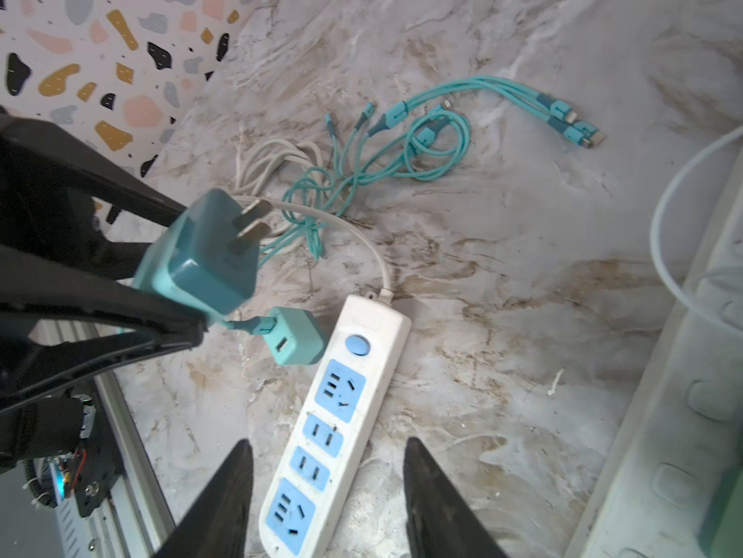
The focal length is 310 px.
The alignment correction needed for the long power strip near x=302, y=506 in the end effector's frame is 20 mm left and 151 mm down.
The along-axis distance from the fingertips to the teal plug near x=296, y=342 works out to 114 mm.
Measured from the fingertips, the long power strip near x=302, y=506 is 167 mm away.
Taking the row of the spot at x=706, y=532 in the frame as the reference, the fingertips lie above it.
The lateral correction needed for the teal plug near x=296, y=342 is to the left.
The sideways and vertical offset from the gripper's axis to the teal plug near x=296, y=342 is 24 mm left and 47 mm down.
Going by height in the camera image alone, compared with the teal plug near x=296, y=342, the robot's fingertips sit lower.
